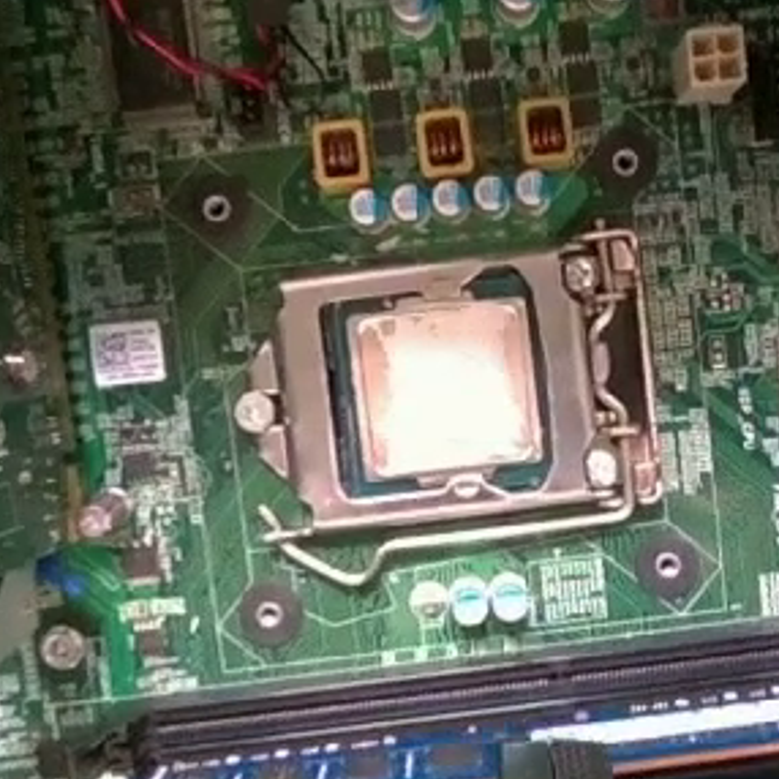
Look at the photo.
Compute the real length of the cpu socket at (469,390). A rough figure will do. 73 millimeters
Tell me the width of the cpu socket at (469,390) in the real world. A rough figure will do. 51 millimeters
